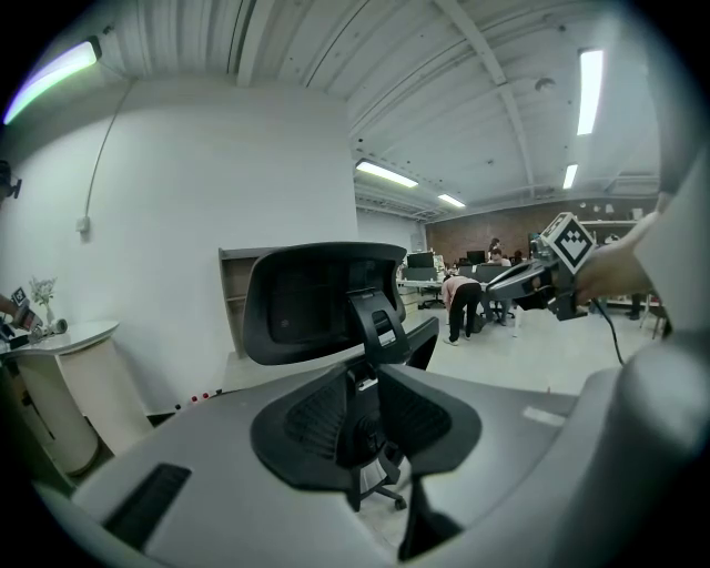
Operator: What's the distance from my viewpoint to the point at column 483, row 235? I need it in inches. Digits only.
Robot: 161.6
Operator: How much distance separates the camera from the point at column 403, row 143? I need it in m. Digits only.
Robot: 2.076
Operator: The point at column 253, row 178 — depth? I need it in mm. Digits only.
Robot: 920
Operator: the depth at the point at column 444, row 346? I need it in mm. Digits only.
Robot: 2051
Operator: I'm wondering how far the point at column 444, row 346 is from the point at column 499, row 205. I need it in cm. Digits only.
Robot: 445.6
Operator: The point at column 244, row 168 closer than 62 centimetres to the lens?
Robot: no
